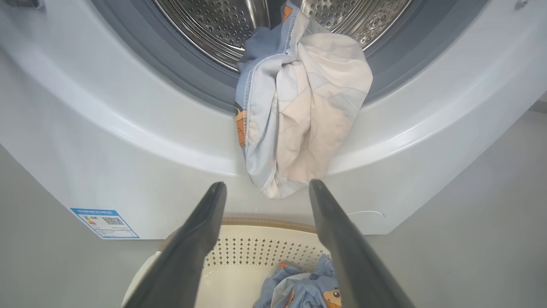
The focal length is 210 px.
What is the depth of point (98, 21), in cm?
14.3
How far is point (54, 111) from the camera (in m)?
0.17
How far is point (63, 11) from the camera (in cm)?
13.3
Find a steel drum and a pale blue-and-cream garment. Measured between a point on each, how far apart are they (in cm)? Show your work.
Steel drum: at (205, 22), depth ≈ 40.9 cm
Pale blue-and-cream garment: at (298, 111), depth ≈ 19.2 cm
Gap across the image ≈ 26.8 cm
Depth gap = 40.9 − 19.2 = 21.7 cm
Distance = √(gap across the image² + depth gap²) = √(26.8² + 21.7²) = 34.5 cm
